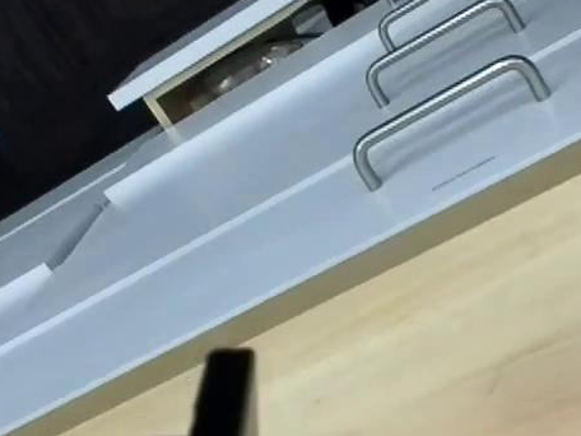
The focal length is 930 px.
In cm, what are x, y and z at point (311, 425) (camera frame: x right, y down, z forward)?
(1.0, 10.0, 44.5)

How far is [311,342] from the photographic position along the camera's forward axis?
1.397 feet

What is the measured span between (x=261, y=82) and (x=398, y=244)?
0.561 meters

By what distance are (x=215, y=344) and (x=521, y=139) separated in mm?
177

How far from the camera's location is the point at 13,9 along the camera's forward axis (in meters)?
1.297

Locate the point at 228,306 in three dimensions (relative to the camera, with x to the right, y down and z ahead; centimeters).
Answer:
(-3.2, 4.6, 48.3)

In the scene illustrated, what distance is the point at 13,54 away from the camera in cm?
132.3

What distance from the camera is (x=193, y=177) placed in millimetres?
817

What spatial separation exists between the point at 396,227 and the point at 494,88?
137 millimetres

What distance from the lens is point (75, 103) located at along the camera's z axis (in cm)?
134.1

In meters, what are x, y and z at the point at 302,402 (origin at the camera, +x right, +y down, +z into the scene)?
(0.006, 0.088, 0.440)

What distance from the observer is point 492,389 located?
0.424 m

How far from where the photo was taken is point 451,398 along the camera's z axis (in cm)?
42.9

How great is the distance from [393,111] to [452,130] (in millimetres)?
108

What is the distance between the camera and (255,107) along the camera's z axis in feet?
2.932

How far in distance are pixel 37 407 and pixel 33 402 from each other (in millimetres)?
17

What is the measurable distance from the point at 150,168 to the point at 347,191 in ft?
1.425

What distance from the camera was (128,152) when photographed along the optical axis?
3.720 feet
